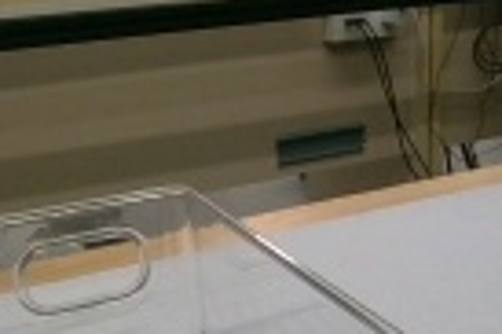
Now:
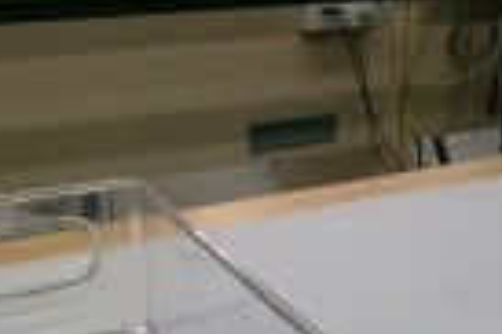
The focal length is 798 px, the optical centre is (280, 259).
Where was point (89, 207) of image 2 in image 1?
[137, 217]
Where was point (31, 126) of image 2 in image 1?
[60, 149]
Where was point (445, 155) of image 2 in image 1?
[474, 162]
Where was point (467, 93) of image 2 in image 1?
[494, 98]
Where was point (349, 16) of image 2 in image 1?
[374, 26]
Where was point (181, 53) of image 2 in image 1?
[206, 70]
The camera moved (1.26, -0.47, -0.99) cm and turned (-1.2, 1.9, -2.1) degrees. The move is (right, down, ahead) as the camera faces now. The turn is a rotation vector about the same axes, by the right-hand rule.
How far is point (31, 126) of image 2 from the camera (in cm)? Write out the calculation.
Same point in image 1: (60, 149)
Lens distortion: small
With the camera's turn undone = (60, 149) rotated by (1.2, -1.9, 2.1) degrees = (35, 122)
Parallax in x = 35 − 31 = 4 px, too small to triangulate
Depth by eye ≈ 147.1 cm
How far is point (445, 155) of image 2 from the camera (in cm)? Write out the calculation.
Same point in image 1: (474, 162)
Lens distortion: small
With the camera's turn undone = (474, 162) rotated by (1.2, -1.9, 2.1) degrees = (450, 152)
Parallax in x = 450 − 445 = 5 px, too small to triangulate
Depth by eye ≈ 191.6 cm
